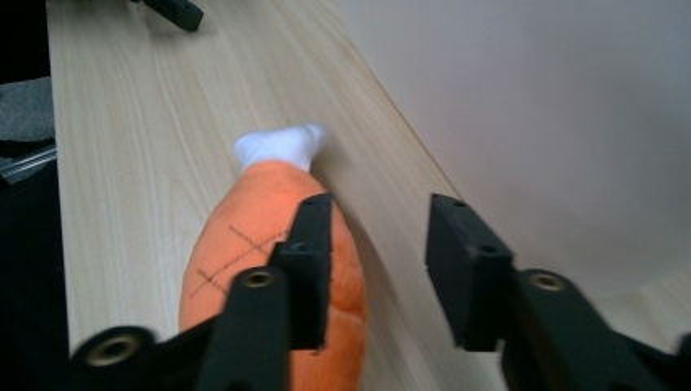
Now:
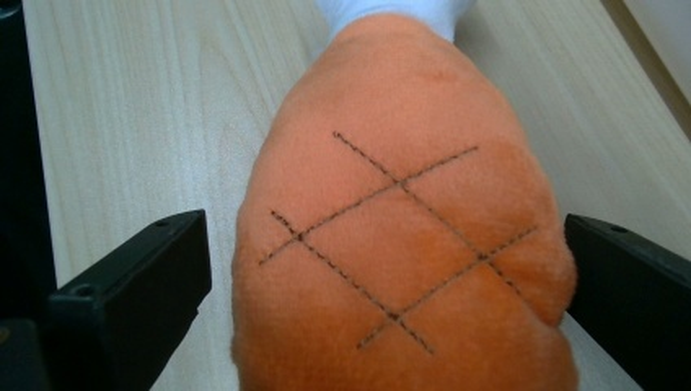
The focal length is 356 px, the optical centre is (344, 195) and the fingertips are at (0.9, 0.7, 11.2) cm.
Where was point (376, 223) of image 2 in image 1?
[245, 267]
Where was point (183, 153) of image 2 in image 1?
[158, 252]
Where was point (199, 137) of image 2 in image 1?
[169, 241]
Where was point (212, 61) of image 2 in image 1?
[178, 192]
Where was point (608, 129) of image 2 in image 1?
[419, 203]
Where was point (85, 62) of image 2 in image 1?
[96, 203]
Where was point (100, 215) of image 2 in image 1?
[101, 299]
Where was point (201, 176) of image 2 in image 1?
[169, 265]
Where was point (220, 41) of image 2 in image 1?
[183, 179]
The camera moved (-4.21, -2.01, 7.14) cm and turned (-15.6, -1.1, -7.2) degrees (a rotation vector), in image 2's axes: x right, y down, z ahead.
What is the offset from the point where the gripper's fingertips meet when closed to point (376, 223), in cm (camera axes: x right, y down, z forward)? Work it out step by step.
Same point in image 1: (245, 267)
Lens distortion: small
Corrected for the turn = (245, 267) rotated by (15.6, 1.1, 7.2) degrees = (252, 157)
Disparity in x = 252 - 376 = -124 px
Pixels from centre = 252 - 344 = -92 px
Depth = (focal length * move right - pixels from centre * move ahead) / disparity = (356 * (-4.21) - (-92) * 7.14) / (-124) = (-1498.76 - (-656.88)) / (-124) = -841.88 / (-124) = 6.8 cm
Right of the camera = (x - centre x) * depth / focal length = (376 - 344) * 6.8 / 356 = 0.6 cm
Down from the camera = (y - centre y) * depth / focal length = (223 - 195) * 6.8 / 356 = 0.5 cm
From the fingertips = (right, down, depth) - fingertips = (0.6, 0.5, 6.8) - (0.9, 0.7, 11.2) = (-0.3, -0.2, -4.4) cm
Between the fingers? maybe
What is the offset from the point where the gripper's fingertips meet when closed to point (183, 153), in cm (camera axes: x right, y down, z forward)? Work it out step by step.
Same point in image 1: (158, 252)
Lens distortion: small
Corrected for the turn = (158, 252) rotated by (15.6, 1.1, 7.2) degrees = (167, 131)
Disparity in y = 131 - 153 = -22 px
Pixels from centre = 131 - 195 = -64 px
Depth = (focal length * move down - pixels from centre * move ahead) / disparity = (356 * (-2.01) - (-64) * 7.14) / (-22) = (-715.56 - (-456.96)) / (-22) = -258.6 / (-22) = 11.8 cm
Right of the camera = (x - centre x) * depth / focal length = (183 - 344) * 11.8 / 356 = -5.3 cm
Down from the camera = (y - centre y) * depth / focal length = (153 - 195) * 11.8 / 356 = -1.4 cm
From the fingertips = (right, down, depth) - fingertips = (-5.3, -1.4, 11.8) - (0.9, 0.7, 11.2) = (-6.2, -2.1, 0.6) cm
Between the fingers? no
